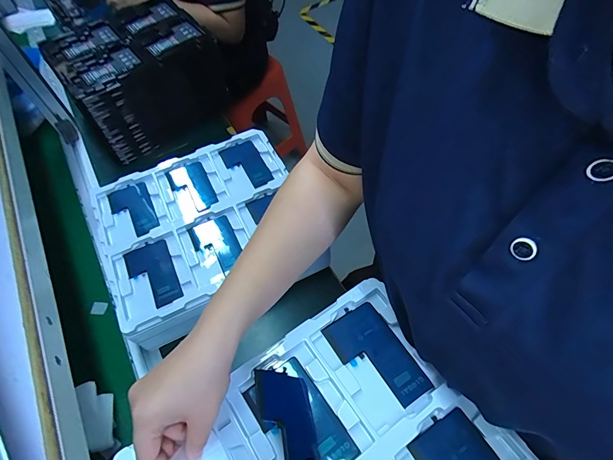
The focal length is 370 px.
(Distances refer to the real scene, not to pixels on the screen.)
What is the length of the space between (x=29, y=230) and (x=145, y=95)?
0.987 feet

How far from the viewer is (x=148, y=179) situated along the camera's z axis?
637 millimetres

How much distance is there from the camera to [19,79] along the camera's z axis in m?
0.730

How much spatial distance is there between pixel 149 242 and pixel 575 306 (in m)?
0.548

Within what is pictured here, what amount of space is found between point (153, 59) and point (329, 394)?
2.128 feet

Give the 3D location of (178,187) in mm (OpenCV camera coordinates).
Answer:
(-221, -73, 632)

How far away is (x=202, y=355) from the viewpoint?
0.311 metres

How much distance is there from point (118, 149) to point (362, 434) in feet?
2.226

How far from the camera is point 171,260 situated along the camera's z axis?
1.823 feet

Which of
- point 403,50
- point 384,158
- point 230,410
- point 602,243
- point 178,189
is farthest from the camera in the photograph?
point 178,189

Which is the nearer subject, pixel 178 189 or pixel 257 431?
pixel 257 431

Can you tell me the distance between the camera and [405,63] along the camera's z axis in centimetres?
21.7

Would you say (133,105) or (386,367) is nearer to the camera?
(386,367)

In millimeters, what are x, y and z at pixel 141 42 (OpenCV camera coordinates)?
(-319, -363, 707)

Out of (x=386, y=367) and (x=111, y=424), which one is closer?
(x=386, y=367)

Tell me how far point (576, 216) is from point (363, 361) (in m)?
0.270

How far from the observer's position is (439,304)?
23.8 centimetres

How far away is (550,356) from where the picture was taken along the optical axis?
18.6cm

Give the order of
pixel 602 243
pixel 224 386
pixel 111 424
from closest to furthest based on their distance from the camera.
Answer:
1. pixel 602 243
2. pixel 224 386
3. pixel 111 424

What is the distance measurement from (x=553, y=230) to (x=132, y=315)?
0.502 m

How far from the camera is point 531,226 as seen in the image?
0.181m

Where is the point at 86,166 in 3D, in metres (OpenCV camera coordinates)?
(-0.462, -0.133, 0.768)

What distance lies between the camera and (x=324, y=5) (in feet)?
7.123
